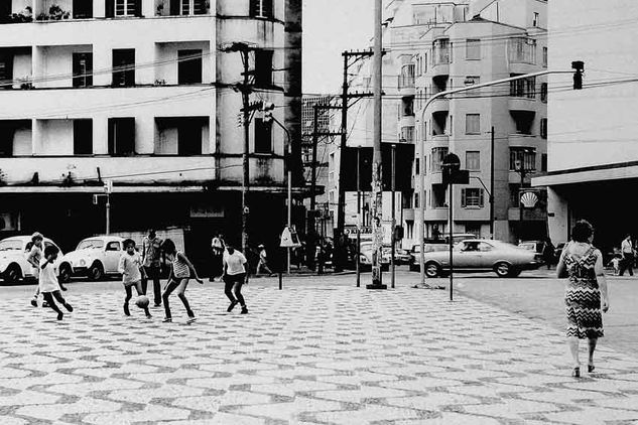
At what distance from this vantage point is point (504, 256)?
1399 inches

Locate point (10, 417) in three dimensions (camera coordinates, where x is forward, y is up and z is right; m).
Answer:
(7.79, -1.78, -2.68)

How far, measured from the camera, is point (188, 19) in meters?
40.8

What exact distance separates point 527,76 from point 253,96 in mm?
19247

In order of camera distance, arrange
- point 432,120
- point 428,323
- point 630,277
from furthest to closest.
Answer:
point 432,120, point 630,277, point 428,323

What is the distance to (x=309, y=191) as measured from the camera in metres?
43.8

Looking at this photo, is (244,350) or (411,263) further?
(411,263)

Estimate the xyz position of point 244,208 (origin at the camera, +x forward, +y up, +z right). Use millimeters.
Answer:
(35625, 140, -2965)

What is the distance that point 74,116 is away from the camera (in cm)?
4141

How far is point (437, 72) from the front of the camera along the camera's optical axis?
2665 inches

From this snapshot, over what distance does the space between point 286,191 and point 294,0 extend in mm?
12269

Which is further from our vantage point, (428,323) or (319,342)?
(428,323)

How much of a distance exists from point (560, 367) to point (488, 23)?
57.1m

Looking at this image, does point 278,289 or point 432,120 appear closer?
point 278,289

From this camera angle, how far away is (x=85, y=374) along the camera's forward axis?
10.3 meters

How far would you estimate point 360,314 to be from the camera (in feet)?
59.6

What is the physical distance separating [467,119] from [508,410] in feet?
196

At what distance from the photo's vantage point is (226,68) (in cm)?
4069

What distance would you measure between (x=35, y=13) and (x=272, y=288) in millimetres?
21844

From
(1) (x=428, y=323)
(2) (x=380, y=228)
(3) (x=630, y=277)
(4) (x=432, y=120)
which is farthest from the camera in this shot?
(4) (x=432, y=120)

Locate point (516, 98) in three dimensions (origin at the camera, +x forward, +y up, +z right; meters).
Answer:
(66.06, 8.43, 14.56)

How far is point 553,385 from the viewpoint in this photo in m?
9.54

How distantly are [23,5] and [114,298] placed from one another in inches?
963
